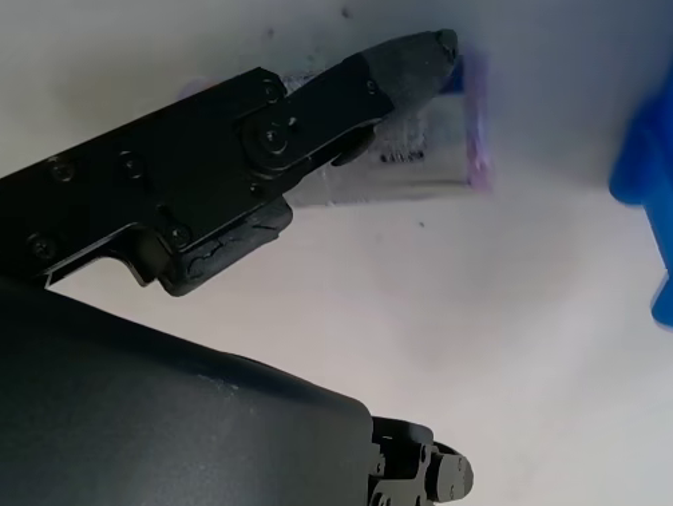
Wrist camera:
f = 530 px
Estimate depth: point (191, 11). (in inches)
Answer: 7.7 in
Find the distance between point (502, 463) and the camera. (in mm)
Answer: 361 mm
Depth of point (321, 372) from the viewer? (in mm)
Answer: 321 mm
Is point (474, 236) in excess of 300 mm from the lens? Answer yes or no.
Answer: No
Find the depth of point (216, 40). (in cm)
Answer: 20.1 cm
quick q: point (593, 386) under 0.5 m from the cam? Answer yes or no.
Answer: Yes
